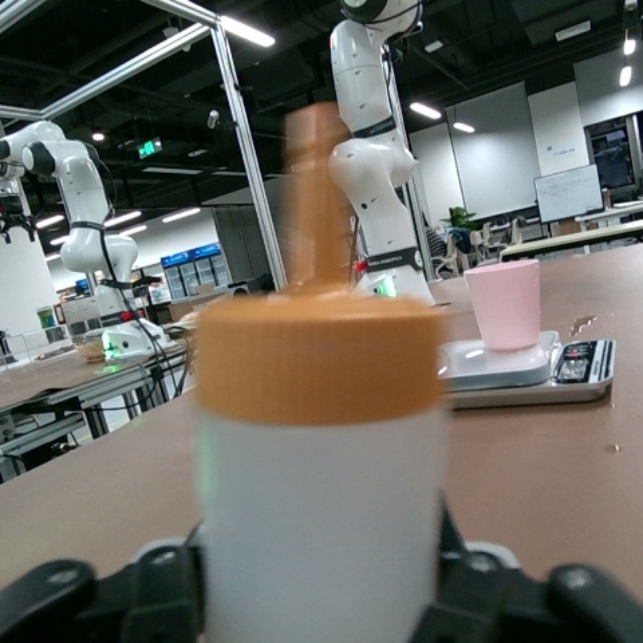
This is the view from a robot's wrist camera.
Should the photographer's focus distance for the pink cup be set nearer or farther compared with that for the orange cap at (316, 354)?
farther

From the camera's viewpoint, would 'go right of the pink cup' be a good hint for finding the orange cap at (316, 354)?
no

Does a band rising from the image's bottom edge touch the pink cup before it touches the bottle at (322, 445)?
no

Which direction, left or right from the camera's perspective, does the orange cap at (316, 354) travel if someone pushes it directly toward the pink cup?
right

